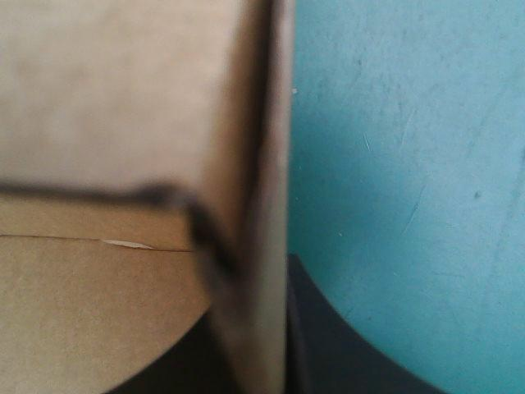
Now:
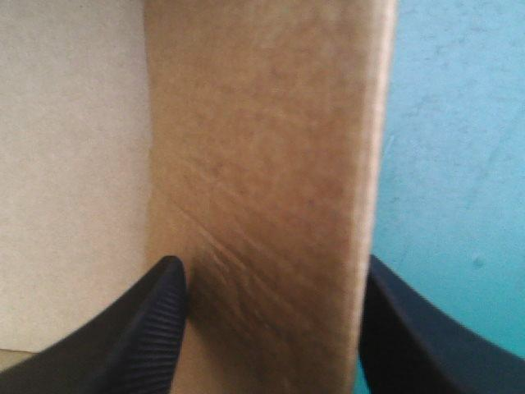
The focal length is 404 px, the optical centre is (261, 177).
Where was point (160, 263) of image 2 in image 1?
on the gripper
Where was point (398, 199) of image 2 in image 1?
[417, 149]
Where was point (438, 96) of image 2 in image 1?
[442, 82]
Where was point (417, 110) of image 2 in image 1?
[428, 90]
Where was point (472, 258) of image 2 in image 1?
[473, 194]
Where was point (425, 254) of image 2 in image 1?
[438, 189]
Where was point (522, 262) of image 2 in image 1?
[511, 197]
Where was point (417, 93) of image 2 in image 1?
[428, 80]
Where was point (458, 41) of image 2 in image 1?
[454, 48]
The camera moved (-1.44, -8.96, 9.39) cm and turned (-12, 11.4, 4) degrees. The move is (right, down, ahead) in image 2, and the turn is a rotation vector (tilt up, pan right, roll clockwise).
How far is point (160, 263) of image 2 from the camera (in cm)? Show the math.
Match in image 1: it moves with the camera, so can't triangulate
Estimated depth ≈ 11.2 cm
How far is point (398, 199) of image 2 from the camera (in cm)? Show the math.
Match in image 1: (417, 149)
Lens distortion: small
With the camera's turn undone = (417, 149) rotated by (12, -11.4, -4) degrees = (329, 57)
Shift in y = 57 - 199 = -142 px
Pixels from centre = 57 - 177 = -120 px
Depth = (focal length * move down - pixels from centre * move ahead) / shift = (404 * (-8.96) - (-120) * 9.39) / (-142) = (-3619.84 - (-1126.8)) / (-142) = -2493.04 / (-142) = 17.6 cm
